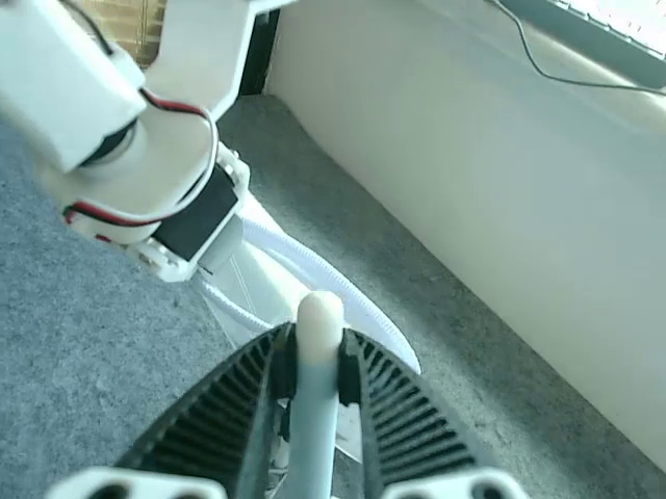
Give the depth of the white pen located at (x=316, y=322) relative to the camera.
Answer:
~12.1 centimeters
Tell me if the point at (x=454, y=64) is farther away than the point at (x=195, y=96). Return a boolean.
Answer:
true
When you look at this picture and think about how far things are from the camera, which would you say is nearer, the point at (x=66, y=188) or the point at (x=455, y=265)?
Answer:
the point at (x=66, y=188)
